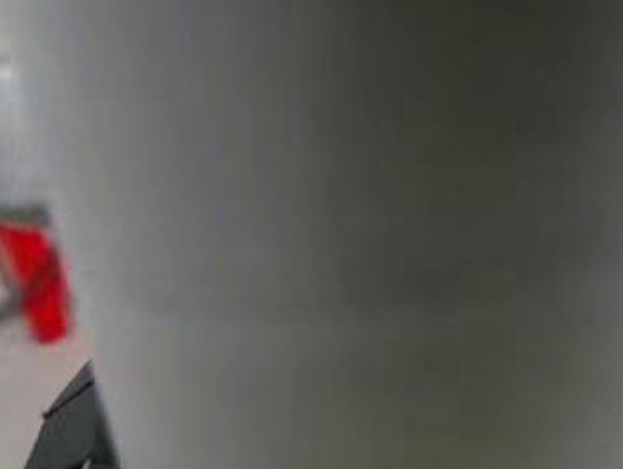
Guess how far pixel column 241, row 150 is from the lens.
4.9 centimeters
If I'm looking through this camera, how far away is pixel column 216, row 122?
4.8 centimeters
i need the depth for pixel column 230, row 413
5.9 centimeters
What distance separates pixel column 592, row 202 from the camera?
4.9 centimeters
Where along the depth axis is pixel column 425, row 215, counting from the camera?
5.0 centimeters
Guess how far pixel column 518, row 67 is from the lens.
4.5 centimeters
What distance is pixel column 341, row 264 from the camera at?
5.2 centimeters
